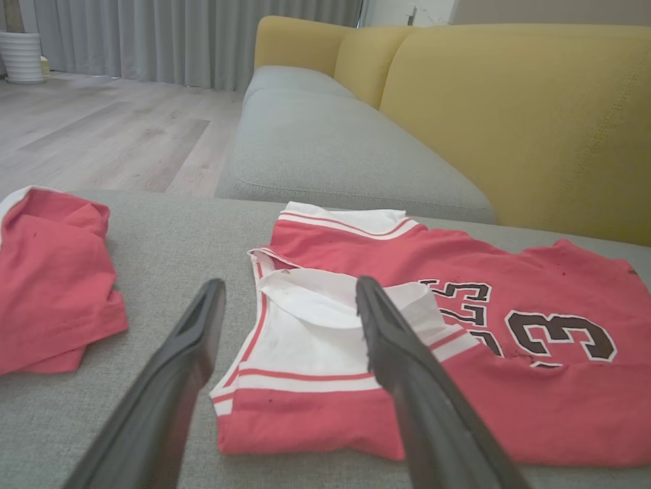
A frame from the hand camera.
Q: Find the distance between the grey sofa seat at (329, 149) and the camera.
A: 28.3in.
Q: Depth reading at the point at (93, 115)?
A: 75.6in.
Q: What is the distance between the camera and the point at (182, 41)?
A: 124.1in.
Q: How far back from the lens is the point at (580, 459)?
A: 7.7in.
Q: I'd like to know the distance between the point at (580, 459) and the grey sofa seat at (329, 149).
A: 24.9in.
